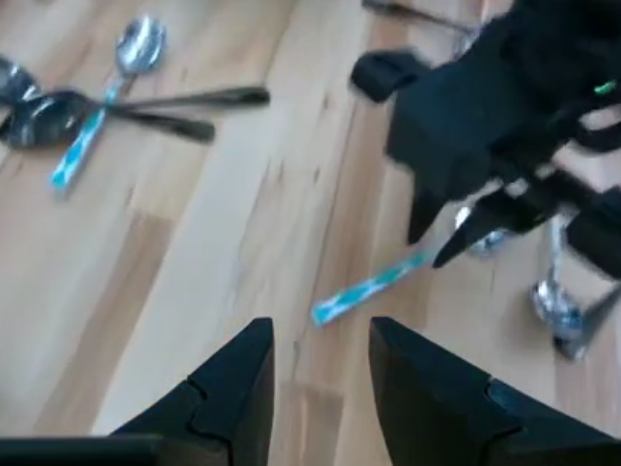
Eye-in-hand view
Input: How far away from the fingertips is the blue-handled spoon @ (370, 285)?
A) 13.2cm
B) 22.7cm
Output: B
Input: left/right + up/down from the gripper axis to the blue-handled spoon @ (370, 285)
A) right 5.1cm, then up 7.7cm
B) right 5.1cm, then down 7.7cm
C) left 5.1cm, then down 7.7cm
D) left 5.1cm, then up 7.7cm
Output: B
